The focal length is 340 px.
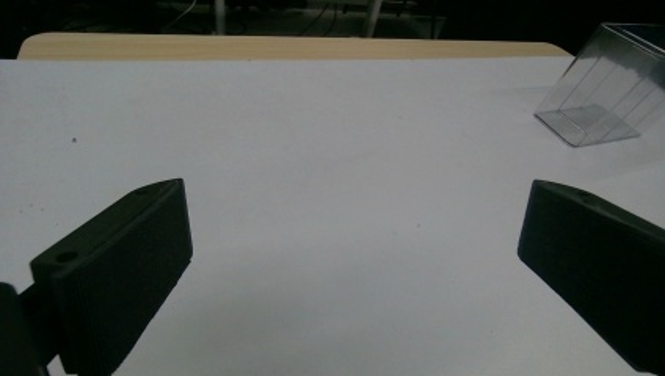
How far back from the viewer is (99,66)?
28.9cm

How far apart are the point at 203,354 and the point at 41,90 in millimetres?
243

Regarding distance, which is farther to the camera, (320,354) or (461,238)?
(461,238)

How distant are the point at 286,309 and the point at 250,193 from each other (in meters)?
0.083

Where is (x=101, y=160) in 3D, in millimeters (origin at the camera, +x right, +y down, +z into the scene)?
(-151, -18, 221)

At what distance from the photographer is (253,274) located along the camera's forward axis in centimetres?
18.8

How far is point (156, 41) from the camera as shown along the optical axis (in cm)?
37.3

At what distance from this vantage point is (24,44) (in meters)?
0.329

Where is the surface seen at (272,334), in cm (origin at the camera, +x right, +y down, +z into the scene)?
(-2.9, 7.3, 16.8)

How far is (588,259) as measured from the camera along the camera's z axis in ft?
0.240

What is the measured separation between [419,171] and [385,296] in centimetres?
12.0

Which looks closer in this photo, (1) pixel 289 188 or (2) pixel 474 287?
(2) pixel 474 287

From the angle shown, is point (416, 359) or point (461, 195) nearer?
point (416, 359)

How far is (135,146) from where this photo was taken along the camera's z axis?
9.27 inches

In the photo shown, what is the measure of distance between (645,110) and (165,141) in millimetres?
446

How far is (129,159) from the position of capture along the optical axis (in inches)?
8.91

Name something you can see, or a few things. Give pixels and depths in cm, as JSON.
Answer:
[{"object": "organizer", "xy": [607, 86], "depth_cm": 31.4}]

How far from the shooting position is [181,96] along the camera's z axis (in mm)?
284
